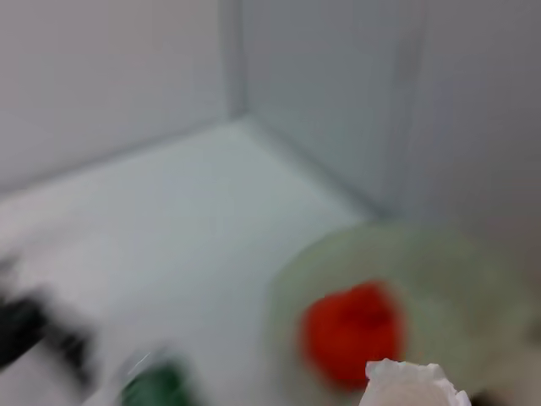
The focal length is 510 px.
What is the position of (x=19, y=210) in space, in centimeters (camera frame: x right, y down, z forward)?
(-35.0, 0.8, 70.7)

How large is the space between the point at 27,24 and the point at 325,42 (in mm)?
390

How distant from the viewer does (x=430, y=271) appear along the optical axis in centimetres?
50.4

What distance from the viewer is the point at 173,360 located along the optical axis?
0.474m

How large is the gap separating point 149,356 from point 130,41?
47.5 centimetres

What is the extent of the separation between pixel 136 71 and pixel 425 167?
1.535ft

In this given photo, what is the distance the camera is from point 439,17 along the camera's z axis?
17.79 inches

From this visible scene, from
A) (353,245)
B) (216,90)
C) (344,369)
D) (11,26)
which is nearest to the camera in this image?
(344,369)

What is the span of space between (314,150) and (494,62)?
1.129 ft

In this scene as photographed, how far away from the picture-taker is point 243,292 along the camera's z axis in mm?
535

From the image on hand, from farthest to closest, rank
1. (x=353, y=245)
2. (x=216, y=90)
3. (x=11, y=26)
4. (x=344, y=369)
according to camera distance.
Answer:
1. (x=216, y=90)
2. (x=11, y=26)
3. (x=353, y=245)
4. (x=344, y=369)

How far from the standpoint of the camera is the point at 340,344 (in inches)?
16.37

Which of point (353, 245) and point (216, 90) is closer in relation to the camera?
point (353, 245)

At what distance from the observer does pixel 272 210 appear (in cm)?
64.6

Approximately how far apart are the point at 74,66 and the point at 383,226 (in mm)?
498

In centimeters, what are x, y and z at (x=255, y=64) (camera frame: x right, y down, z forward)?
(-3.3, -22.3, 82.2)

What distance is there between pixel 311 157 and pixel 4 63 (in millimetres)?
431

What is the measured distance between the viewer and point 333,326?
0.422 m

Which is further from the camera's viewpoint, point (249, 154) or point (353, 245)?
point (249, 154)

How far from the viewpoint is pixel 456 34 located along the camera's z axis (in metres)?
0.441

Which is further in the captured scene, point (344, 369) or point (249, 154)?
point (249, 154)

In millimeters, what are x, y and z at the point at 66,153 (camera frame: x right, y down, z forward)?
(-318, -77, 781)

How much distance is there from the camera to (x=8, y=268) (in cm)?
60.8
